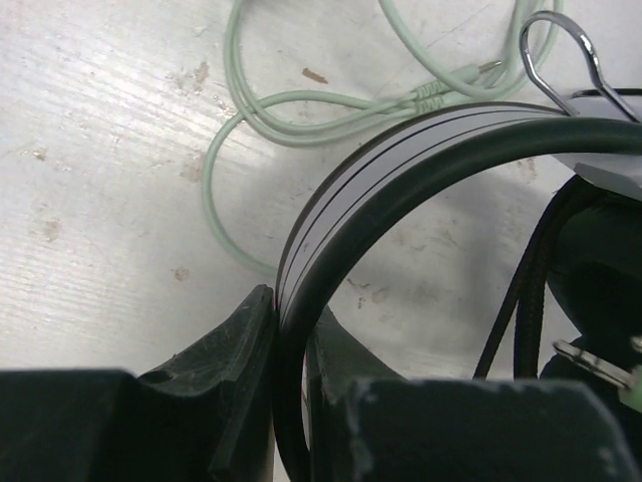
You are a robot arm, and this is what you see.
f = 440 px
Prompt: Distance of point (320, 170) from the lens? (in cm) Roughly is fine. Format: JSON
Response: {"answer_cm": 21}

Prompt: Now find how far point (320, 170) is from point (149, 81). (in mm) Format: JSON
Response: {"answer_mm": 85}

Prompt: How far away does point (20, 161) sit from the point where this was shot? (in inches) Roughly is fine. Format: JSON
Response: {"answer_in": 7}

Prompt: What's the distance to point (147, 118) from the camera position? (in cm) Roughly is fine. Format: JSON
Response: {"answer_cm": 19}

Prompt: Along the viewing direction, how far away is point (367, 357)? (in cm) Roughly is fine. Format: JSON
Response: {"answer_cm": 9}

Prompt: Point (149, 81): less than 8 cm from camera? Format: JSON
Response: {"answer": false}

